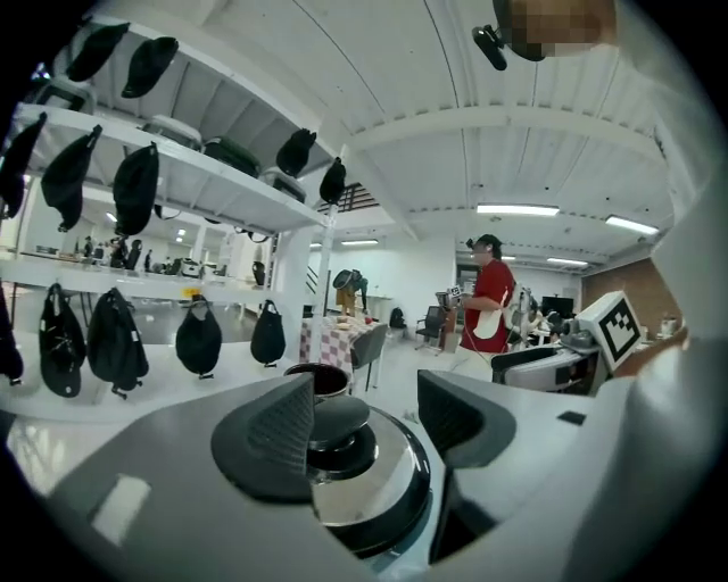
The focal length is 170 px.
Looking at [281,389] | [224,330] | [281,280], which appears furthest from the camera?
[224,330]

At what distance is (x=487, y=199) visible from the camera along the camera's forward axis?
2409 mm

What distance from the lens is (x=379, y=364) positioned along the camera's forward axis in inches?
73.38

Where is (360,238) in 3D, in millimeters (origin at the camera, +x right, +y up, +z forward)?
(-188, 1614, 5274)

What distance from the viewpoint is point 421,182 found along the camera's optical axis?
96.89 inches

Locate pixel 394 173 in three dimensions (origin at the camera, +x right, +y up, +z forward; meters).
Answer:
(0.438, 1.814, 2.371)

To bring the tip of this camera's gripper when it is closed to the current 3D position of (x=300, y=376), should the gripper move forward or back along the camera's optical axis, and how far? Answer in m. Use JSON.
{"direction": "back", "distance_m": 0.024}

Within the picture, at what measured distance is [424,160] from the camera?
197.0 cm

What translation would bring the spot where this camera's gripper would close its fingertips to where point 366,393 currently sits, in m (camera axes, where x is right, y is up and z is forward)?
(0.001, -1.105, 1.624)

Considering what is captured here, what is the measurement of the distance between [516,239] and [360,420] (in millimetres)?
5226

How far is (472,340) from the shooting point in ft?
3.76

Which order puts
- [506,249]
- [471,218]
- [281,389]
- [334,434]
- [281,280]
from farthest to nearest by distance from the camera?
[506,249] > [471,218] > [281,280] > [334,434] > [281,389]

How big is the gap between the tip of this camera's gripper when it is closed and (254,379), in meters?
0.81

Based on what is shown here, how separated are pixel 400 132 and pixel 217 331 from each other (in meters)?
2.19

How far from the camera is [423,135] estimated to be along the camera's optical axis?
1549mm

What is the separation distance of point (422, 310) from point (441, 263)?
1.33 metres

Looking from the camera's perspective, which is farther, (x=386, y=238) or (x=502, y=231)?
(x=386, y=238)

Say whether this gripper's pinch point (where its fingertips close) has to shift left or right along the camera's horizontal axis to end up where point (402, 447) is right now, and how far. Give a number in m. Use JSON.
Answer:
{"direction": "right", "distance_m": 0.040}

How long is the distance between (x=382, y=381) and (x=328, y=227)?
1977 mm

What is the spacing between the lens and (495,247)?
1215mm

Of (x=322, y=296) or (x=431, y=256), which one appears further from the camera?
(x=431, y=256)

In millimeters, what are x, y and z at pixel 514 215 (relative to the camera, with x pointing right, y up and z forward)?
(2849, 1423, 2543)

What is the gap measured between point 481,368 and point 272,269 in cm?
169.4

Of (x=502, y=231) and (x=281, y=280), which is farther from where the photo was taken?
(x=502, y=231)

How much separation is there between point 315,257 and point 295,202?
4.83 m

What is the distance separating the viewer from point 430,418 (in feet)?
0.23

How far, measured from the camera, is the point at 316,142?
0.74 m
